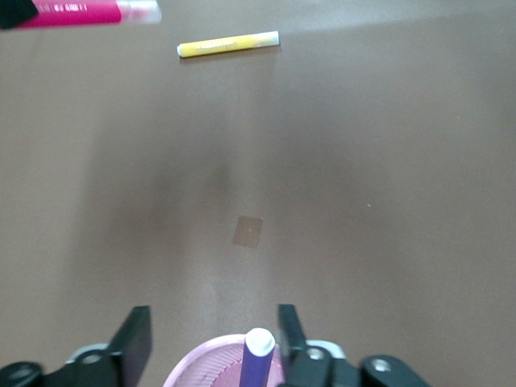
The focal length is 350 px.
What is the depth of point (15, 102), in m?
0.47
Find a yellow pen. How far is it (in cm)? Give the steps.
Pixel: (228, 44)
Opposite edges: (177, 52), (278, 38)
Size in the image = √((278 − 177)² + (52 − 38)²) = 102 px
True size ≈ 13.3 cm
Depth = focal length × true size ÷ size in the image = 350 × 13.3 ÷ 102 = 45.6 cm
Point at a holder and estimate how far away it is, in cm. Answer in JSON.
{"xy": [202, 382], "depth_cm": 22.1}
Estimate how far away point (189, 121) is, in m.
0.41
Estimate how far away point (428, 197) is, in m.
0.32
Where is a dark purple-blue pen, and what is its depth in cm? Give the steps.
Pixel: (256, 371)
Opposite edges: (242, 364), (269, 367)
Size in the image = √((269 − 242)² + (367 − 364)²) = 27 px
True size ≈ 1.1 cm
Depth = focal length × true size ÷ size in the image = 350 × 1.1 ÷ 27 = 14.3 cm
